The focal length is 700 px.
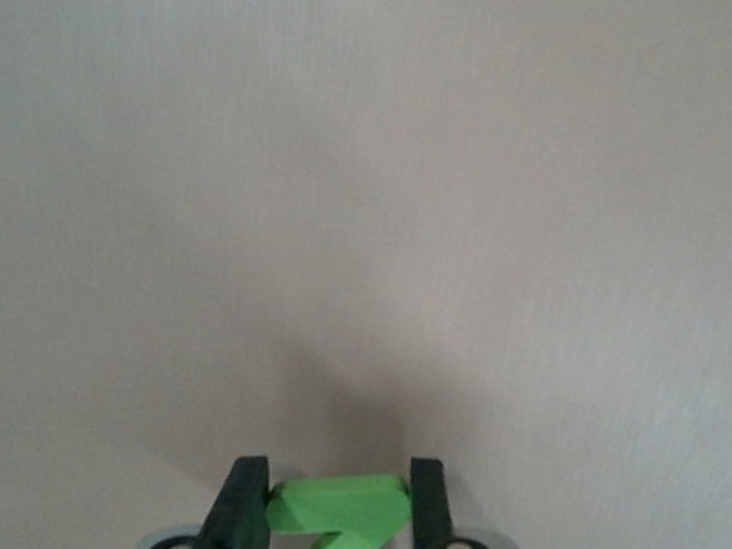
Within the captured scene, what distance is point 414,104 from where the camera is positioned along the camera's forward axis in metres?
0.164

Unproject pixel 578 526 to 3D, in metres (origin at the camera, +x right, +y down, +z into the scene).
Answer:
(0.051, 0.061, 0.169)

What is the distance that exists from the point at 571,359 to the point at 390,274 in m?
0.048

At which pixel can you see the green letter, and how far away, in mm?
[337,546], 152 mm

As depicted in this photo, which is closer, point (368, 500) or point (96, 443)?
point (368, 500)

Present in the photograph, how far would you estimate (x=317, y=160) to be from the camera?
16.6 centimetres

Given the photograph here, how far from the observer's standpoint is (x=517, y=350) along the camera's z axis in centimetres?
16.7

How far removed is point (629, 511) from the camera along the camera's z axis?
0.551 ft

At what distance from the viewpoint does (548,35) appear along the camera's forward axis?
161 millimetres

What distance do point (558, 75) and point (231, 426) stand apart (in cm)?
11.4

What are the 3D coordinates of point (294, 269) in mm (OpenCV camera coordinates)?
(-17, -1, 168)

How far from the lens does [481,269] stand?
16.6cm

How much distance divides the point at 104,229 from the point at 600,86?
12.3 centimetres

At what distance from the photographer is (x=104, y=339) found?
17.2 cm

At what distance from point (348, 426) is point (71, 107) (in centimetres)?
10.2

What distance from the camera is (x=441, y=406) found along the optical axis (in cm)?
16.9

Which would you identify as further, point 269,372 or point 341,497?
point 269,372
